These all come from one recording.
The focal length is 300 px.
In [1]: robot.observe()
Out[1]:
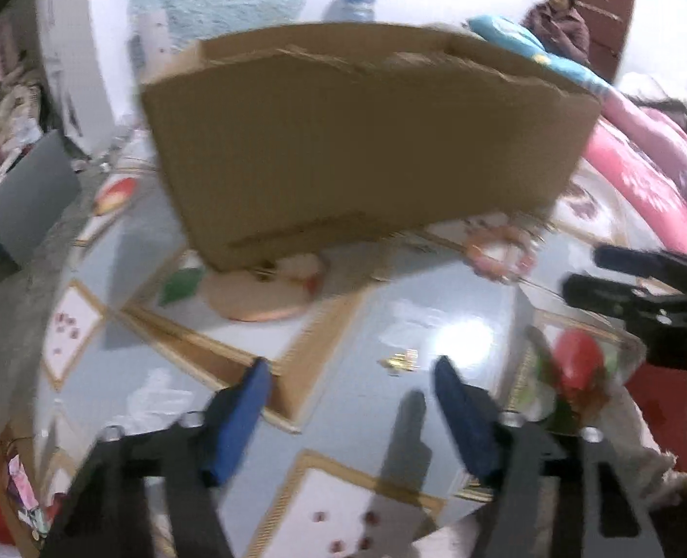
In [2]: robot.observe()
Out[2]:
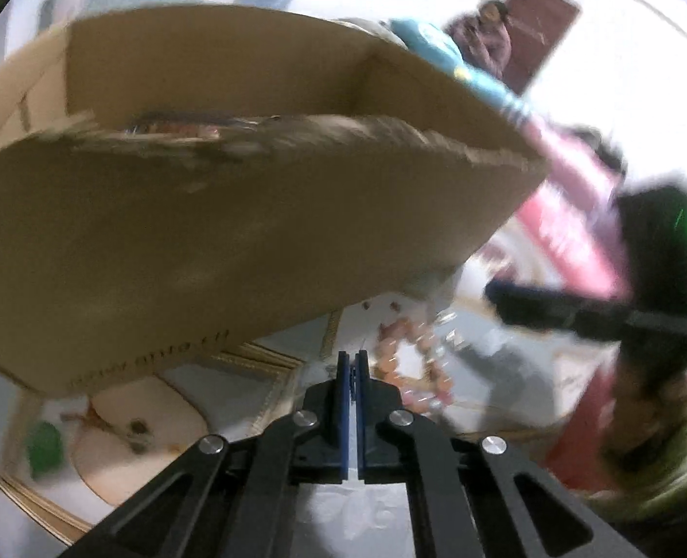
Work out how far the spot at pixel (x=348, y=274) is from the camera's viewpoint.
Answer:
12.6 cm
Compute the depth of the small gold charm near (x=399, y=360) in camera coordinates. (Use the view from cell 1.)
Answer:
14.2 cm
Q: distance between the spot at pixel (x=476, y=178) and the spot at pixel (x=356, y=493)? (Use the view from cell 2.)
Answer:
14.4 cm
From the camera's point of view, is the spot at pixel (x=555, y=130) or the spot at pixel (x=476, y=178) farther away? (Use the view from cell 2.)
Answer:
the spot at pixel (x=555, y=130)
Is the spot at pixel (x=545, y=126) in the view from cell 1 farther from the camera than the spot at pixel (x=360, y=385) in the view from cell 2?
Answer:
yes
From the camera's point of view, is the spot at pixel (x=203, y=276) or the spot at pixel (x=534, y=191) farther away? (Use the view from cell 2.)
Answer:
the spot at pixel (x=534, y=191)
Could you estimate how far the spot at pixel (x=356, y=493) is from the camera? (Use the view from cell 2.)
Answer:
11.0 cm
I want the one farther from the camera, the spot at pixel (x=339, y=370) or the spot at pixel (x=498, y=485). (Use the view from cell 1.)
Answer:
the spot at pixel (x=339, y=370)
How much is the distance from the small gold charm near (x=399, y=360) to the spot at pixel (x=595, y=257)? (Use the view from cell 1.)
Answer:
17.2 cm
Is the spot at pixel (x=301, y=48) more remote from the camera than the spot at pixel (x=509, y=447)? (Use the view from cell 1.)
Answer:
yes
